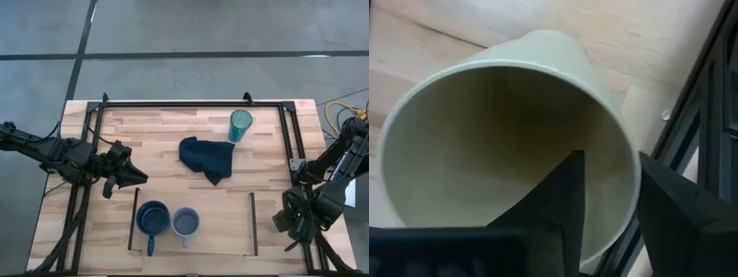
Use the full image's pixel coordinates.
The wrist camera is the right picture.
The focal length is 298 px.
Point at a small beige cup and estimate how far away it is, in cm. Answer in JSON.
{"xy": [497, 133], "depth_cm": 15.8}
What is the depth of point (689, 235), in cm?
6.4
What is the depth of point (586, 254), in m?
0.096
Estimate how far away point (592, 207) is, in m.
0.110
